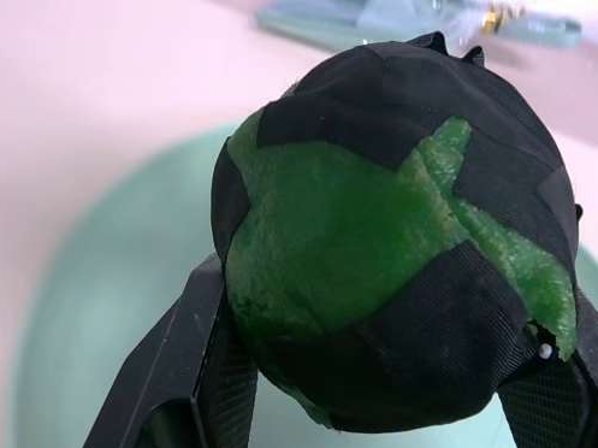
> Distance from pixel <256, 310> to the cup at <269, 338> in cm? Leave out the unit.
No cup visible.
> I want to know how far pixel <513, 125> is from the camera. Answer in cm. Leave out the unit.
6.8
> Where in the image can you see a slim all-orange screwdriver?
Not visible.
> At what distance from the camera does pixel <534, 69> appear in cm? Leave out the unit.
34.4
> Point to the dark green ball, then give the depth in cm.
<397, 240>, 5.8 cm
